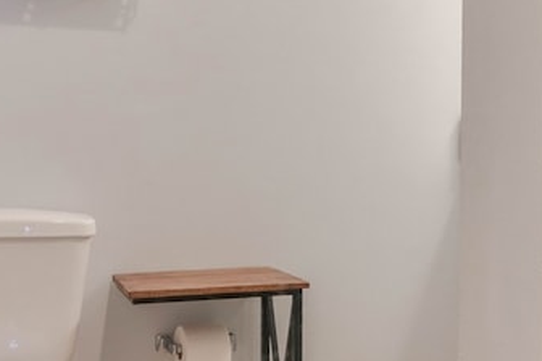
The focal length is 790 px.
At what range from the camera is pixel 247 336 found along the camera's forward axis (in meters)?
2.48

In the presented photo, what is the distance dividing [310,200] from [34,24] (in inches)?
38.4

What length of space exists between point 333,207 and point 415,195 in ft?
0.97

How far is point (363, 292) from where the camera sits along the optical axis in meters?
2.59

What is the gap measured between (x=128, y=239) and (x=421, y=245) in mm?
973

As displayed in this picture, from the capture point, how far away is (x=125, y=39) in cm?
242

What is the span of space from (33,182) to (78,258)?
311 mm

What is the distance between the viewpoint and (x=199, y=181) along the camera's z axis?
2.46m

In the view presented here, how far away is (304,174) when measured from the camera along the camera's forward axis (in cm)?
255

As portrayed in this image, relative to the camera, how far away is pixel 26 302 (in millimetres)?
2124

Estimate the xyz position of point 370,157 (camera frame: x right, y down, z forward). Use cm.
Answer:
(33, -8, 261)

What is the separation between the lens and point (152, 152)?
243cm

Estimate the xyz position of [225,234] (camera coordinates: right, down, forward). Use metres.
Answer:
(-0.14, 0.17, 2.47)

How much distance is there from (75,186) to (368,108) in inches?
38.0

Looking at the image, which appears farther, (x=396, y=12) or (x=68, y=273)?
(x=396, y=12)

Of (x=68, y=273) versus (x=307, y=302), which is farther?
(x=307, y=302)

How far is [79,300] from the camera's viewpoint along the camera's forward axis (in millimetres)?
2201

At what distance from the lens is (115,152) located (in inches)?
94.3

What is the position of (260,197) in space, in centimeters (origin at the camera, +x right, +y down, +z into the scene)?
(-3, 5, 251)

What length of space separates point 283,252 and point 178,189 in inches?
15.3
